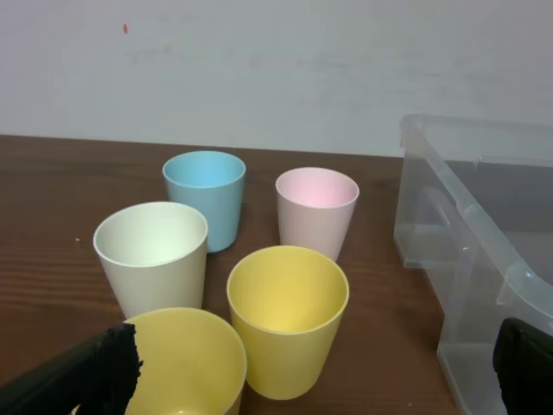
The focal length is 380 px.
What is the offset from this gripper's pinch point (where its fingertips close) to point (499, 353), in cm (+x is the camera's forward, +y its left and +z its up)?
(-1.8, -4.1, 0.2)

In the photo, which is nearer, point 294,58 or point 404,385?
point 404,385

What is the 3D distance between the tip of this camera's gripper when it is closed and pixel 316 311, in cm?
17.7

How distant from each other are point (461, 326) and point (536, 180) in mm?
237

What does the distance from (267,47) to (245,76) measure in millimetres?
52

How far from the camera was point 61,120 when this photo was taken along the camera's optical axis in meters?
0.598

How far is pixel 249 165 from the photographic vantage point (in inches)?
21.80

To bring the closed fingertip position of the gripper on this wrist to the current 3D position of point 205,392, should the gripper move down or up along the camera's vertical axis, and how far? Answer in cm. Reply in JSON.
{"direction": "down", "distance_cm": 7.9}

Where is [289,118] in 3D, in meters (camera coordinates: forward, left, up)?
(0.578, -0.022, 0.138)

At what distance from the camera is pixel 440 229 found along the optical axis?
29.2 cm

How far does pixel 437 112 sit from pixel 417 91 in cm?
4.8

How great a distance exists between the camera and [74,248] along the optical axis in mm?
383

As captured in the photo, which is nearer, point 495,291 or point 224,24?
point 495,291

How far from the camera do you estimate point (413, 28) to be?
0.502 metres

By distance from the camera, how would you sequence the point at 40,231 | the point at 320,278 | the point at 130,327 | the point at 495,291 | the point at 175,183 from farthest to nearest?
the point at 40,231, the point at 175,183, the point at 320,278, the point at 495,291, the point at 130,327

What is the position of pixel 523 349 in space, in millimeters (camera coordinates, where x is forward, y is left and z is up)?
(71, -50, -29)

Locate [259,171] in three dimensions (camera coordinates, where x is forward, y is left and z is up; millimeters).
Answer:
(537, 22, 52)

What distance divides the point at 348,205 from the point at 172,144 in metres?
0.381

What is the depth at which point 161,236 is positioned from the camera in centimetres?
30.7

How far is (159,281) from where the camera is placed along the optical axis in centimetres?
25.0

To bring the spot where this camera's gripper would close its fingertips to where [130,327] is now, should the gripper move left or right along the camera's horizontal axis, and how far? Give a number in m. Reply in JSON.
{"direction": "left", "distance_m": 0.044}

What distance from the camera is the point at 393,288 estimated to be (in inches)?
13.54

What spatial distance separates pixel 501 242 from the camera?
19.1 centimetres

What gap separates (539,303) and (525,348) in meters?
0.113

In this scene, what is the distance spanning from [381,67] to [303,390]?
45.2 cm

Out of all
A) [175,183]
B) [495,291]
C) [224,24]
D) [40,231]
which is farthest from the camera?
[224,24]

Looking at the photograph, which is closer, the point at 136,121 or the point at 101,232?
the point at 101,232
